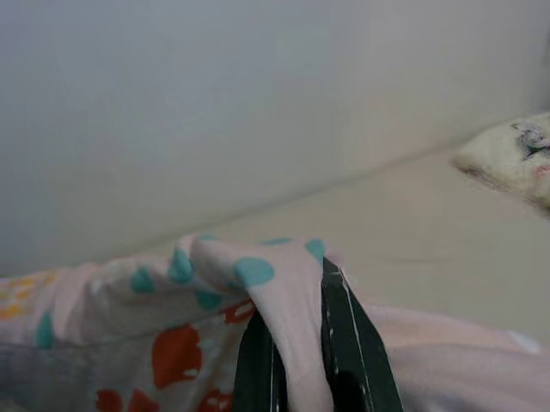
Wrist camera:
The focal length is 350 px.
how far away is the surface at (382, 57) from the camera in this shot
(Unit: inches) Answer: approx. 34.8in
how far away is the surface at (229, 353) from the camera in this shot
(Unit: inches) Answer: approx. 4.7in
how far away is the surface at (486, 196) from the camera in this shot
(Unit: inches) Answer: approx. 36.5in
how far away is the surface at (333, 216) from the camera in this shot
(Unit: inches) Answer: approx. 33.8in
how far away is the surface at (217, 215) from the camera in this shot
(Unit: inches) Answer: approx. 34.4in
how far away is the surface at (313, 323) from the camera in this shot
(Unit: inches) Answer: approx. 2.9in
